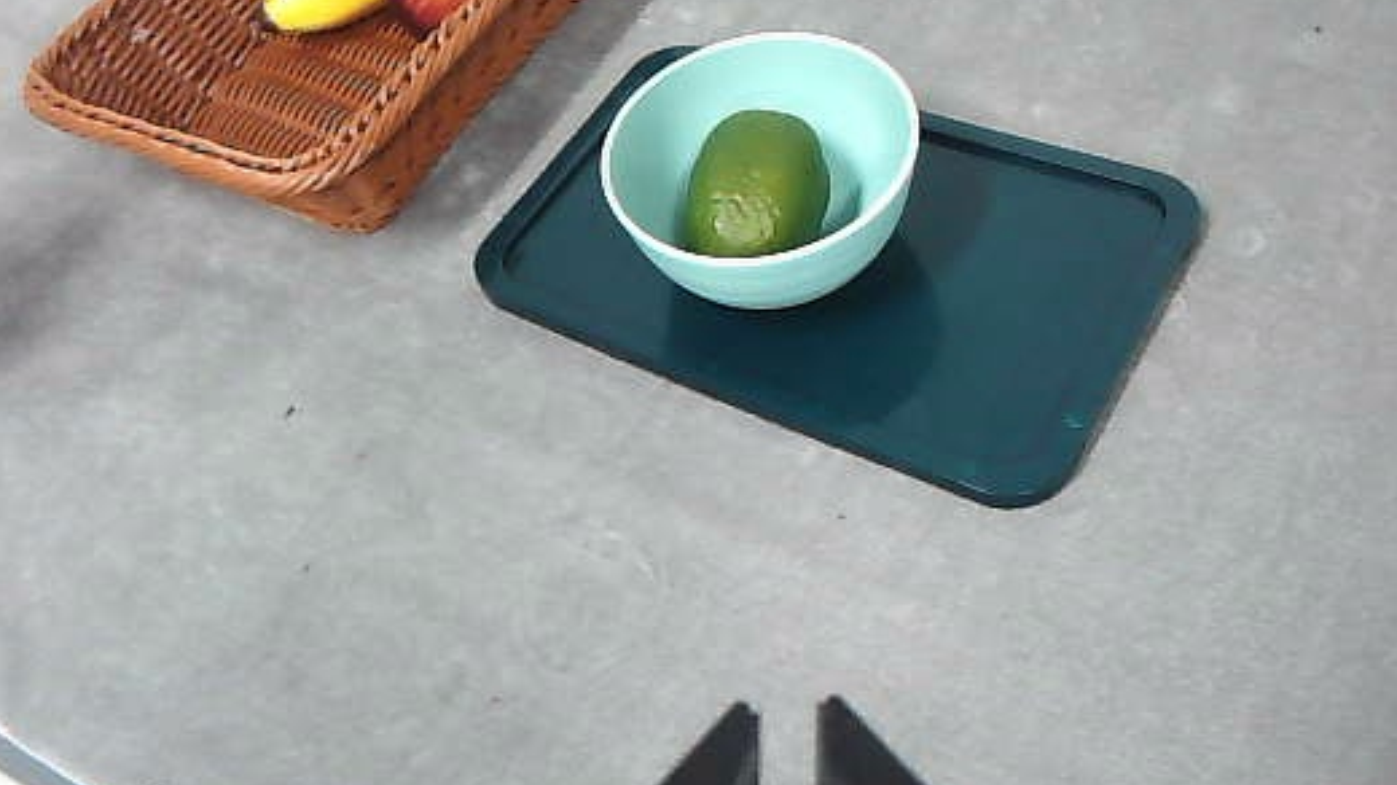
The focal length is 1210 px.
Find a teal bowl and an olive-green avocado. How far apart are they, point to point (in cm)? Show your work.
Teal bowl: pixel (882, 143), depth ≈ 46.0 cm
Olive-green avocado: pixel (756, 181), depth ≈ 45.0 cm
Offset in the image plane ≈ 5.1 cm
Depth offset = 46.0 - 45.0 = 1.0 cm
Total distance = √(offset in the image plane² + depth offset²) = √(5.1² + 1.0²) = 5.2 cm
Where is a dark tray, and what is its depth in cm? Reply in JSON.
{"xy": [1030, 323], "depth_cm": 45.4}
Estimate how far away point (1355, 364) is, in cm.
42.8
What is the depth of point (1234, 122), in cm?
49.9
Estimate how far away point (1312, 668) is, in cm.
37.2
